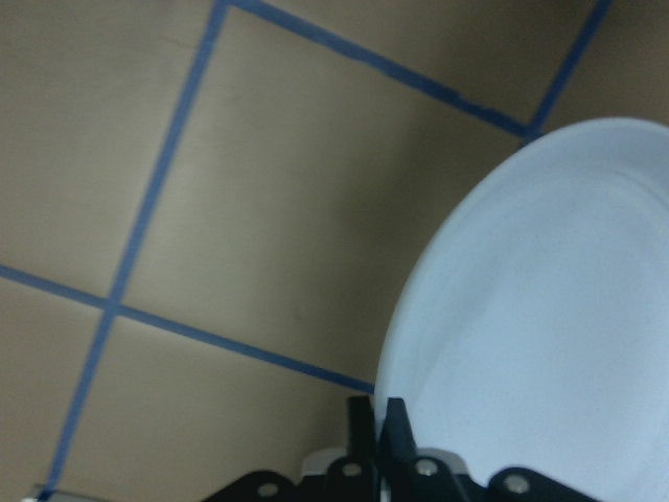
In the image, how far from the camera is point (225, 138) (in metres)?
0.35

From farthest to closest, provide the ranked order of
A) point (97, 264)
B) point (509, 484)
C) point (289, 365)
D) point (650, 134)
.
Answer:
point (289, 365) > point (97, 264) > point (650, 134) > point (509, 484)

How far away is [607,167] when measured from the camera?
19.1 centimetres

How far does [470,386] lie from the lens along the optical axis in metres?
0.20

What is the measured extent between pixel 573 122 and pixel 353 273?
0.665ft

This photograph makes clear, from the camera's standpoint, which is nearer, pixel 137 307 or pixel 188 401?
pixel 137 307

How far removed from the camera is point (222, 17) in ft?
1.04

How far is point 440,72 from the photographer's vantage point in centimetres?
34.4

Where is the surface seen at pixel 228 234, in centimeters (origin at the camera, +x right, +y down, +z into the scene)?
(-8.8, -1.1, 37.5)

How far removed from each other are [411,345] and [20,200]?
12.29 inches

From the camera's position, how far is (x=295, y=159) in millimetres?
358

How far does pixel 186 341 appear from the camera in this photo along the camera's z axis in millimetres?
406

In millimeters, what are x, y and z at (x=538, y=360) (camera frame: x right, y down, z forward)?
(82, 46, 204)

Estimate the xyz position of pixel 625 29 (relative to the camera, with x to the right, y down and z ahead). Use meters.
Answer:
(0.200, -0.156, 0.345)

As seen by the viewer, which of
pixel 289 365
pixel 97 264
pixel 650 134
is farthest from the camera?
pixel 289 365

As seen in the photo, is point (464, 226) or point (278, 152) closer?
point (464, 226)

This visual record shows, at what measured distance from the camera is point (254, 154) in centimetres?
35.4

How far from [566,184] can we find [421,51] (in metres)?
0.19

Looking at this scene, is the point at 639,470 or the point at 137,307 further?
the point at 137,307

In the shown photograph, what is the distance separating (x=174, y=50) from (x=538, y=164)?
0.25 meters

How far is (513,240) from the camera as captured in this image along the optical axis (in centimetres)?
19.7

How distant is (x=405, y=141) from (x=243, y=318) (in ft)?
0.63

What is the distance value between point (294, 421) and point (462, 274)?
309 millimetres
